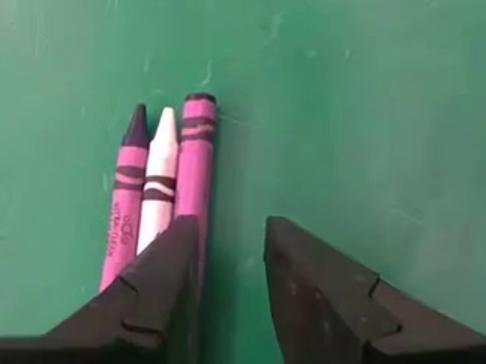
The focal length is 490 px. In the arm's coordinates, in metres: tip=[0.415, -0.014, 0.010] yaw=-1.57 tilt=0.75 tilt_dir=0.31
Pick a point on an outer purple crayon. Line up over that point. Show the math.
Outer purple crayon: at (195, 184)
Spot straight below the gripper: (243, 246)
Offset right in the picture ~ -0.011 m
Offset up in the picture ~ 0.015 m
Picture right, in the arm's axes = (cos(yaw), sin(yaw)) = (cos(-1.57), sin(-1.57)) = (0.001, -1.000)
Picture up, in the arm's axes = (-sin(yaw), cos(yaw)) = (1.000, 0.001)
Move = offset right * picture right + offset up * picture up = -0.011 * (0.001, -1.000) + 0.015 * (1.000, 0.001) = (0.015, 0.011) m
New position = tip + move = (0.415, -0.014) + (0.015, 0.011) = (0.430, -0.003) m
Length of the move = sqrt(0.015**2 + 0.011**2) = 0.019 m
Lined up before the move (within 0.02 m)? 0.019 < 0.02, so yes
